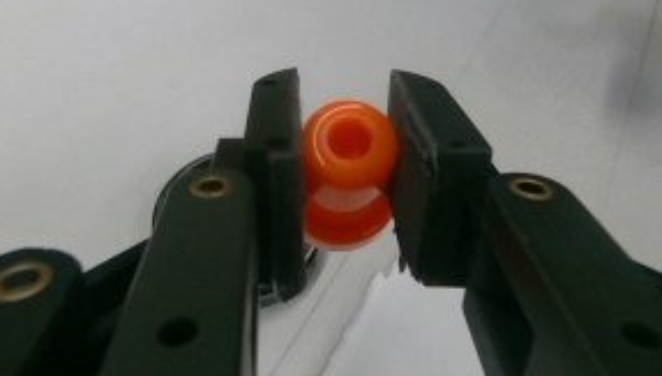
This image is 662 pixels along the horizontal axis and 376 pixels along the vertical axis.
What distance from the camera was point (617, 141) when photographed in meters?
0.275

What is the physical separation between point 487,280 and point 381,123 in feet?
0.124

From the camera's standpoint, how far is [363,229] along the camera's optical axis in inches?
4.12

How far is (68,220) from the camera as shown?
197 mm

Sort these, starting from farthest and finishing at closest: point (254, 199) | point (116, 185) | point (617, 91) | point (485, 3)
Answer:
point (485, 3)
point (617, 91)
point (116, 185)
point (254, 199)

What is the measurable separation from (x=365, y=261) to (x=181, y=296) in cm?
15.8

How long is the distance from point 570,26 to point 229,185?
329mm

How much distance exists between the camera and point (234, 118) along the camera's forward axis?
241mm

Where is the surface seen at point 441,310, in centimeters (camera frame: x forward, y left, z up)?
(20.2, -4.3, -4.8)

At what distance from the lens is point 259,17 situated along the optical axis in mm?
289

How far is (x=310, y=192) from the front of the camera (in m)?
0.101

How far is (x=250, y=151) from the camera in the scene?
0.079 metres

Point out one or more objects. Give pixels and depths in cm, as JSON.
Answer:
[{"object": "small orange bottle", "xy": [347, 148], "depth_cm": 10.3}]

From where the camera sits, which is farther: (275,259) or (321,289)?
(321,289)

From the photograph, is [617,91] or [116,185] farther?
[617,91]

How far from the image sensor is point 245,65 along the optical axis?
0.864 ft

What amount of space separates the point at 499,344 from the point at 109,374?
5.3 centimetres

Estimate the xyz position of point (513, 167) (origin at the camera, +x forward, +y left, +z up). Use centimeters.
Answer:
(25.2, -9.0, 1.1)
